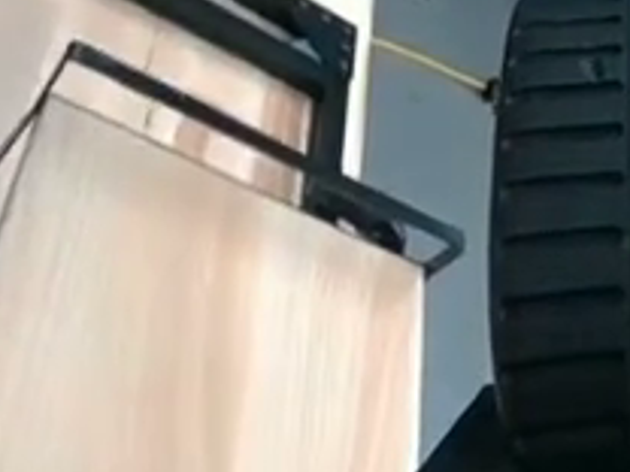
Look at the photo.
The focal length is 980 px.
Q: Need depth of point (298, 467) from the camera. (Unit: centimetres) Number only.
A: 41.5
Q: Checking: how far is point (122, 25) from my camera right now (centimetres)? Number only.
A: 70.1
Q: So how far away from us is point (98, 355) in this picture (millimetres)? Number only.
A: 395
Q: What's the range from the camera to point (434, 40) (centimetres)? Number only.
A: 254.4
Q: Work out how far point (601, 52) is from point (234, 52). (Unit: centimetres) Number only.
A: 67.3
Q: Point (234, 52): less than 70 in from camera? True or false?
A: true
